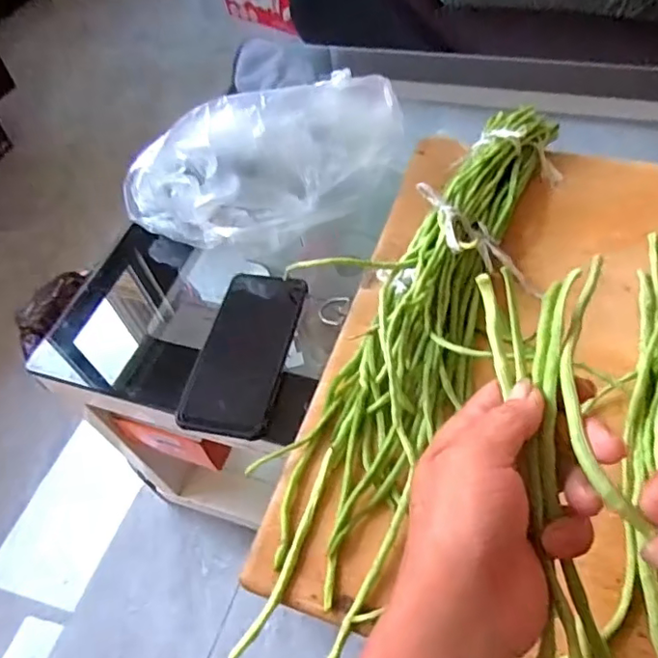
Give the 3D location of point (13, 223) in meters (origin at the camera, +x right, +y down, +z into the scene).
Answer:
(-0.690, -0.231, 1.243)

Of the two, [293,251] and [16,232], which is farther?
[16,232]

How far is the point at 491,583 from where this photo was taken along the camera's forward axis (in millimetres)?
238

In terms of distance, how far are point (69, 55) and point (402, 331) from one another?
1.783 m

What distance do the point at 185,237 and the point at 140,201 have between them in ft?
0.210

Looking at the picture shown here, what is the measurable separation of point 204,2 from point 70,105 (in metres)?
0.678

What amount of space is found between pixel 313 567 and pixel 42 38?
2105 mm

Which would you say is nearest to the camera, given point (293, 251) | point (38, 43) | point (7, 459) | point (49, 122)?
point (293, 251)

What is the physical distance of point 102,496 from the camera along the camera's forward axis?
39.06 inches

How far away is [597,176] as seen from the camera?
56.2cm

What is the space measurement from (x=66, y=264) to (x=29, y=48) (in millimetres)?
1053

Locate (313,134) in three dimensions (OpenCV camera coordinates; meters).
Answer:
(-0.015, -0.189, 0.550)

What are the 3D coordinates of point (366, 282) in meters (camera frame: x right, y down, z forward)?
(0.035, -0.044, 0.540)

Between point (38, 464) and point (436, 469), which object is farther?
point (38, 464)

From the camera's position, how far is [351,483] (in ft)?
1.385

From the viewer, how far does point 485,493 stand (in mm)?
244

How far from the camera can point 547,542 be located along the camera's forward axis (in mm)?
283

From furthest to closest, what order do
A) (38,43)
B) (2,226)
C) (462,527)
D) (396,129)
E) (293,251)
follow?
(38,43) → (2,226) → (293,251) → (396,129) → (462,527)

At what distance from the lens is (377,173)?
2.013 feet

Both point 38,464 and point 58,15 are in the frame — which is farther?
point 58,15

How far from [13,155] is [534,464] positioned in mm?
1588

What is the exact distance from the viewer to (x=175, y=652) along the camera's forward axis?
79.6cm

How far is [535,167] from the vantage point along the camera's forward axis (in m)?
0.571
